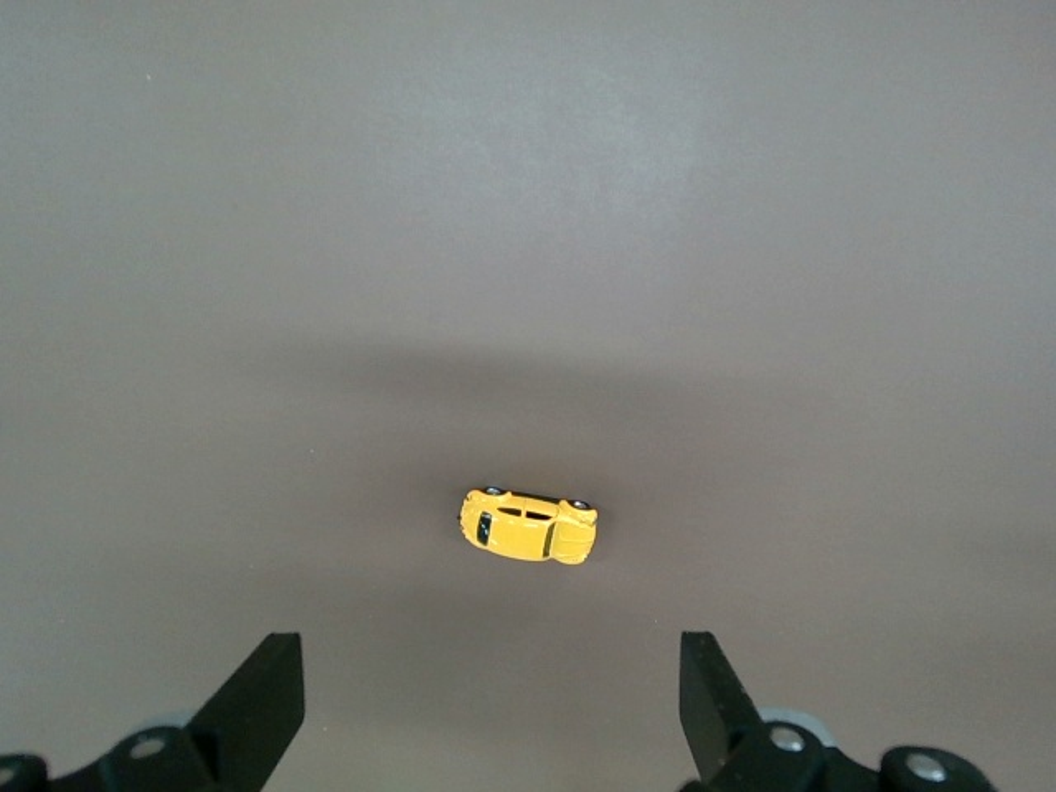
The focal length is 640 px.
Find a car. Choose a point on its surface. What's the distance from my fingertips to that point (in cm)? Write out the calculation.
Where the fingertips would meet: at (493, 645), depth ≈ 16.4 cm
Car: at (522, 527), depth ≈ 47.5 cm
Forward = object depth − fingertip depth = 47.5 − 16.4 = 31.1 cm
Right of the fingertips ≈ 0.2 cm
Down from the fingertips ≈ 3.0 cm
Straight-line distance = √(forward² + right² + down²) = √(31.1² + 0.2² + 3.0²) = 31.2 cm
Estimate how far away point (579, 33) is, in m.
0.428
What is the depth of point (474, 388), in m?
0.490
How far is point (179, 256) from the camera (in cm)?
47.0
